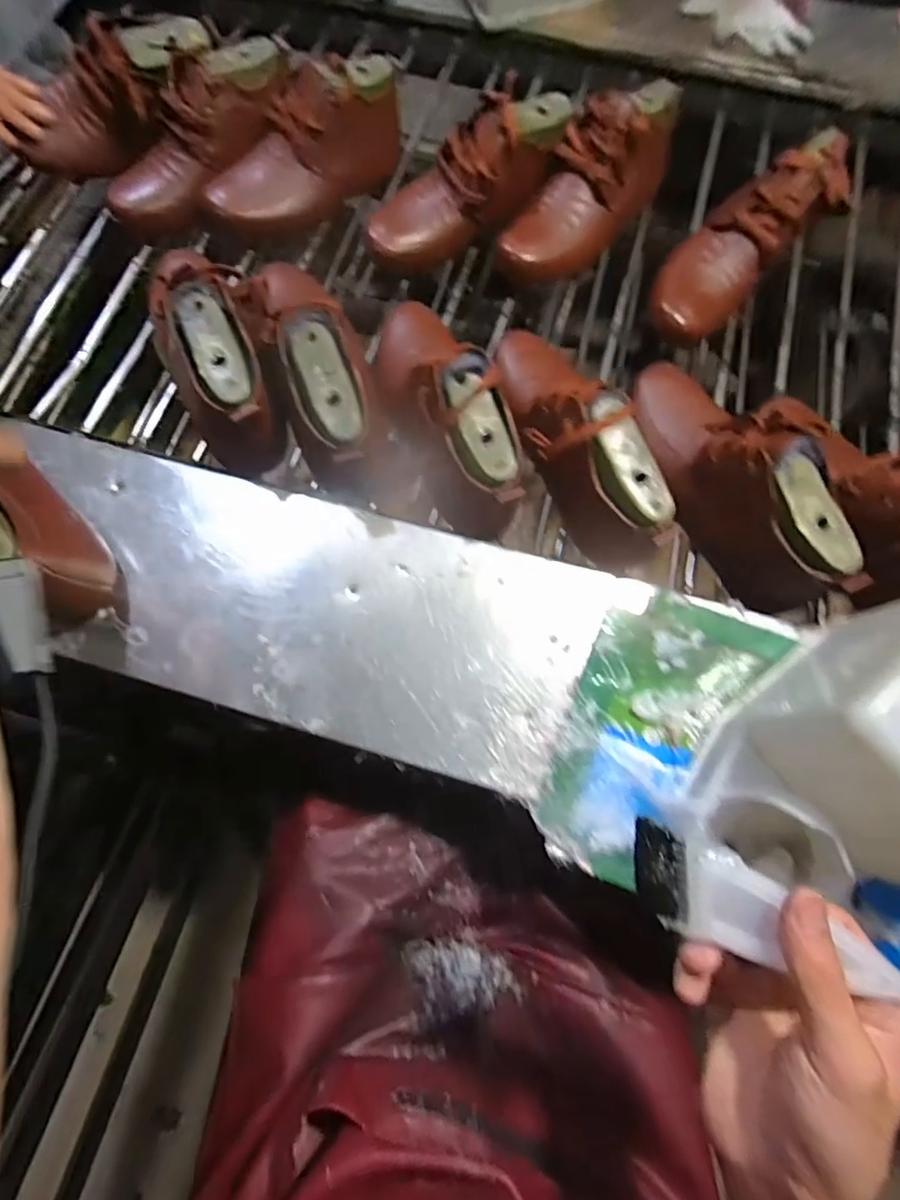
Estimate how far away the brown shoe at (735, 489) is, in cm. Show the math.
Edge pixels: (669, 363), (774, 615)
Actual span parallel to the image plane ≈ 24.8 cm
Span in the image = √((774 − 669)² + (615 − 363)²) = 273 px
Focal length ≈ 540 px
Distance from the camera = focal length × actual span / span in the image = 540 × 24.8 / 273 = 49.1 cm
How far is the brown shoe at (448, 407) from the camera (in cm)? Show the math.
Edge pixels: (396, 304), (505, 532)
Actual span parallel to the image plane ≈ 24.3 cm
Span in the image = √((505 − 396)² + (532 − 304)²) = 253 px
Distance from the camera = focal length × actual span / span in the image = 540 × 24.3 / 253 = 51.9 cm
